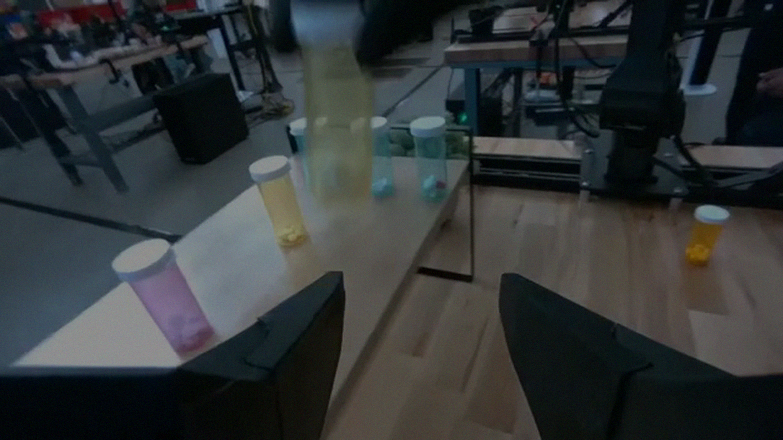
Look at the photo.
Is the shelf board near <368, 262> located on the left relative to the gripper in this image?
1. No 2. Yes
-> 2.
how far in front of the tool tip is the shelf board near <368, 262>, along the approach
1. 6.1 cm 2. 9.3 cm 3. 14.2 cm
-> 3.
